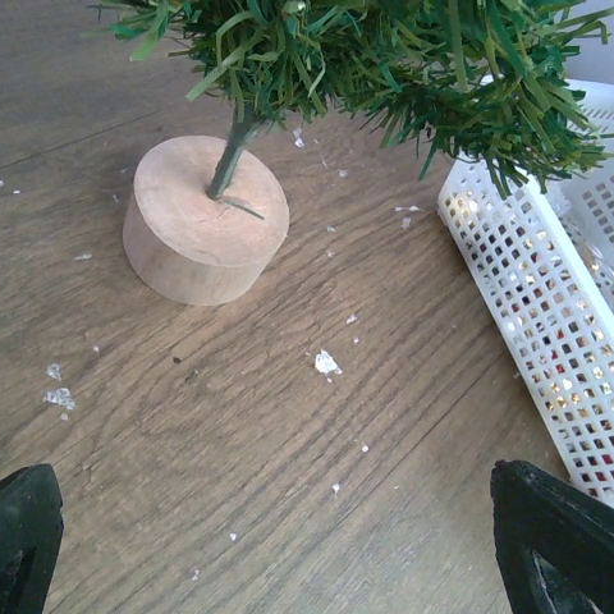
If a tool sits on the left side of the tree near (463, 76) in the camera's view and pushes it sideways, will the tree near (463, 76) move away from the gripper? yes
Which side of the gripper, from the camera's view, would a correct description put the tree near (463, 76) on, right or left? right
